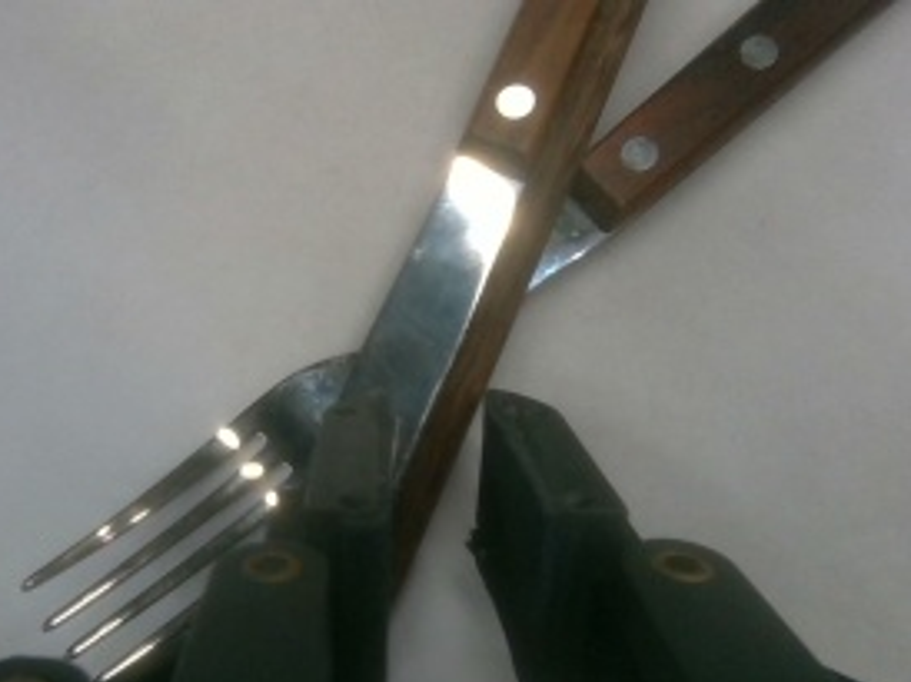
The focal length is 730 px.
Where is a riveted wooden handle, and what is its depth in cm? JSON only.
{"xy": [626, 158], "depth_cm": 11.5}
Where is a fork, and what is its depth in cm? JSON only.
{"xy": [214, 497], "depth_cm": 12.0}
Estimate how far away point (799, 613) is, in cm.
11.4
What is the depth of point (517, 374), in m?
0.122
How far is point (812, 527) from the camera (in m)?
0.116
